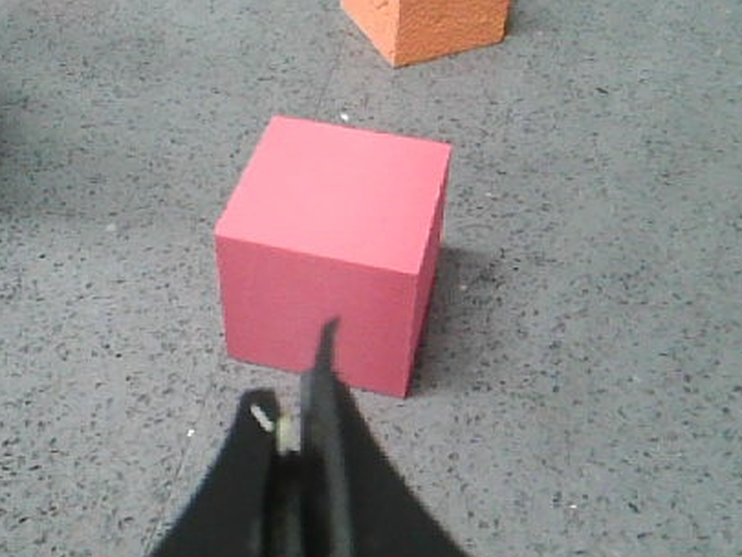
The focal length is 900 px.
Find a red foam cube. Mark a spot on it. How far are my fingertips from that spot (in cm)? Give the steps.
Where the fingertips would meet: at (303, 457), depth ~ 11.7 cm
Red foam cube: at (328, 229), depth ~ 26.6 cm
Forward = object depth - fingertip depth = 26.6 - 11.7 = 14.9 cm
Right of the fingertips ~ 1.1 cm
Down from the fingertips ~ -2.6 cm
Total distance = sqrt(forward**2 + right**2 + down**2) = sqrt(14.9**2 + 1.1**2 + (-2.6)**2) = 15.2 cm
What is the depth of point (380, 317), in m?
0.268
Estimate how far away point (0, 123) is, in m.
0.406
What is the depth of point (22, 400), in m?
0.297
